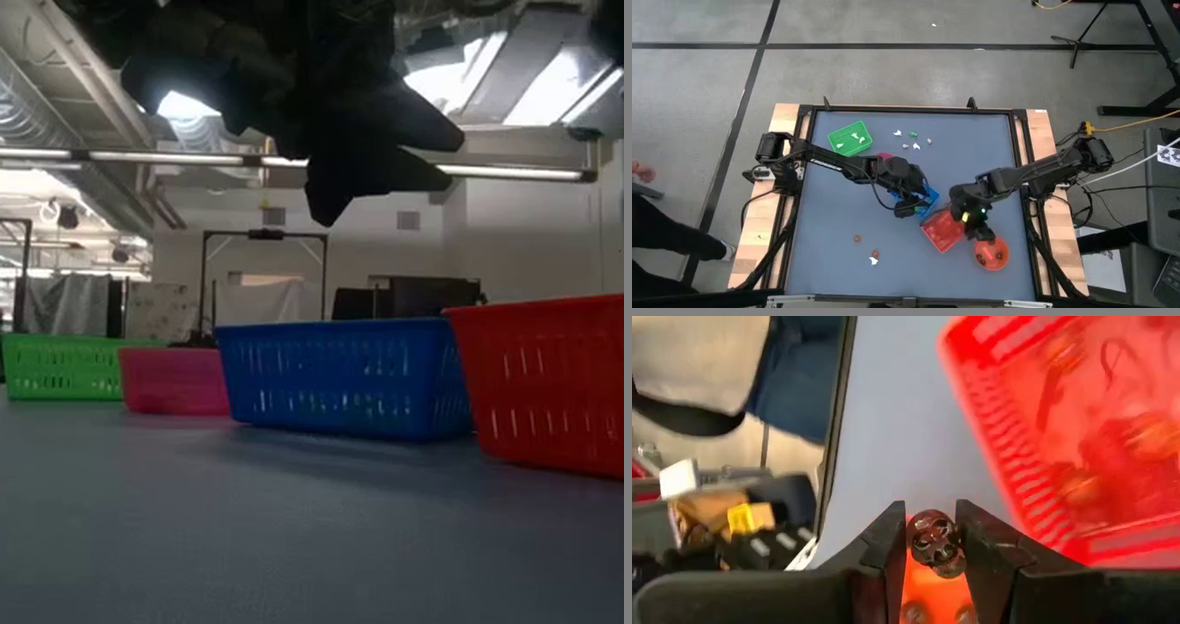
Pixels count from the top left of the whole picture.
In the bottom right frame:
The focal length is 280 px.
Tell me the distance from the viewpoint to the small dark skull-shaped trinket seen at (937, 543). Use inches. roughly 3.6 inches
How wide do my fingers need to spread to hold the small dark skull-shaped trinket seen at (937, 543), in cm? roughly 1.7 centimeters
